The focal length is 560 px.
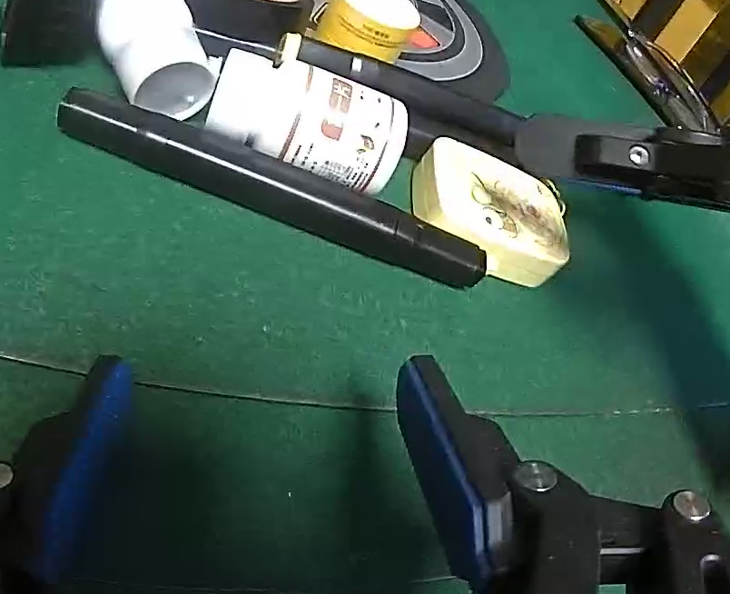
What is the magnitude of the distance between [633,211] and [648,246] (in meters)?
0.03

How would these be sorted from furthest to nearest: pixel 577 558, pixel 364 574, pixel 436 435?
pixel 364 574 > pixel 436 435 > pixel 577 558

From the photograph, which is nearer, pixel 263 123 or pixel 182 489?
pixel 182 489

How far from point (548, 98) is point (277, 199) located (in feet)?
0.79

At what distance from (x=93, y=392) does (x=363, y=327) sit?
0.282 ft

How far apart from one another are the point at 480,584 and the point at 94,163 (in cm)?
14.6

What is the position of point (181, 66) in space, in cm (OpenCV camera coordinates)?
(-5.3, -6.8, 14.8)

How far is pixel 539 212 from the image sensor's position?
20.1cm

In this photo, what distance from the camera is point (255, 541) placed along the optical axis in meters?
0.12

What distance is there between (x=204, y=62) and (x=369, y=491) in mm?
131

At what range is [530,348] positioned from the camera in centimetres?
19.2

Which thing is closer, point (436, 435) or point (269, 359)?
point (436, 435)

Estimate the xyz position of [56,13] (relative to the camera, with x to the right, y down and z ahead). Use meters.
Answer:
(-0.093, -0.087, 0.136)

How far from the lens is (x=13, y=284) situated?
117 mm

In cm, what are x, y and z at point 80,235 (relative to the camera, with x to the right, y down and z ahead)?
(-7.4, -1.5, 13.3)

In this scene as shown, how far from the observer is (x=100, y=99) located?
143 millimetres

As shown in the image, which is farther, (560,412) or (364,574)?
(560,412)

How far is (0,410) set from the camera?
0.10m

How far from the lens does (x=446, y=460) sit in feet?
0.30

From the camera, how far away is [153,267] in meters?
0.14

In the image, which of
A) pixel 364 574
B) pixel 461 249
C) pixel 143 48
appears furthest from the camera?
pixel 461 249

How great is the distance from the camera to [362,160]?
6.24 inches
